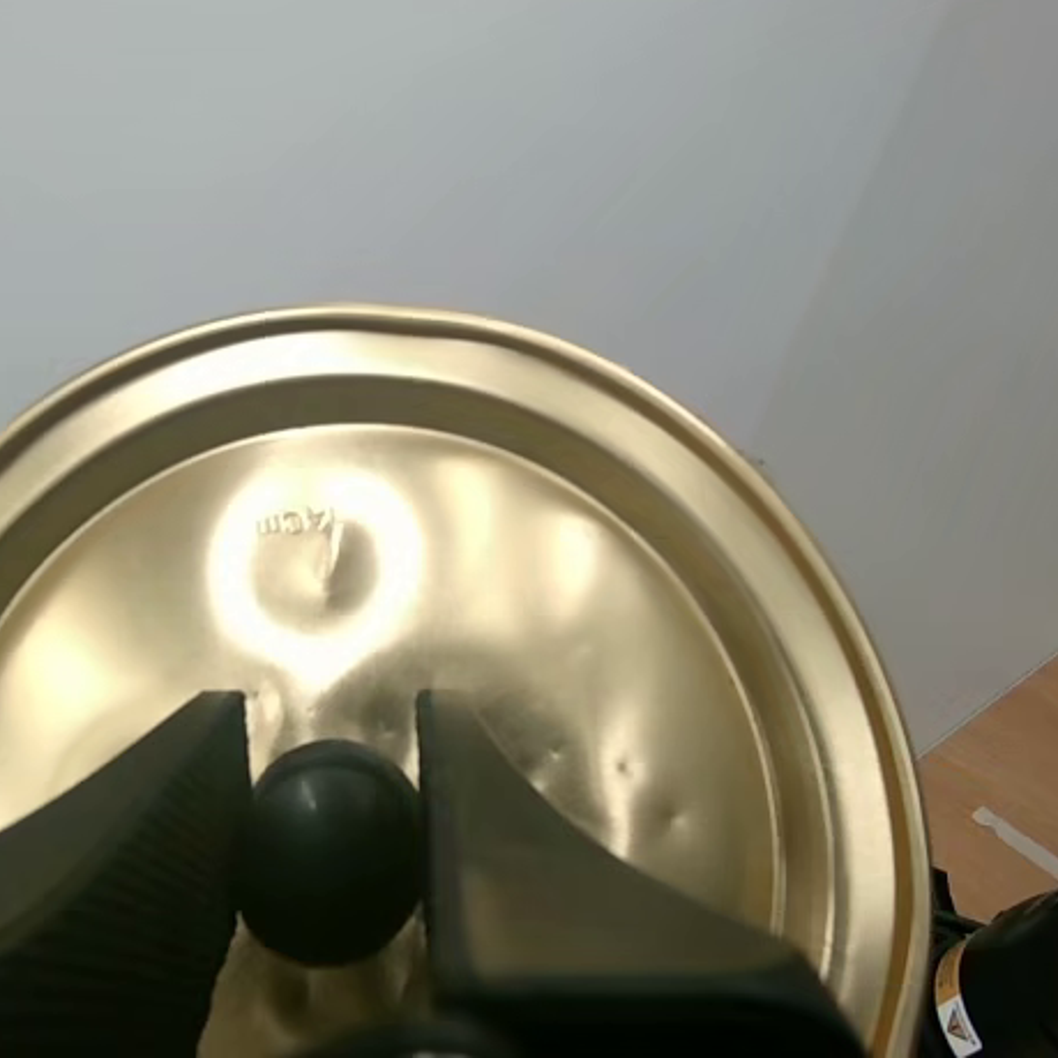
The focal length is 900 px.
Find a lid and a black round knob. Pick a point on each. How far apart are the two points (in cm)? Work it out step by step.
Lid: pixel (344, 510), depth ≈ 14.6 cm
Black round knob: pixel (328, 874), depth ≈ 11.0 cm
Difference across the image ≈ 4.4 cm
Depth difference = 14.6 - 11.0 = 3.6 cm
Total distance = √(difference across the image² + depth difference²) = √(4.4² + 3.6²) = 5.7 cm
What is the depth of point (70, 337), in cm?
38.4
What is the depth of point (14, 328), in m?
0.376
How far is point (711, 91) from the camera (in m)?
0.451
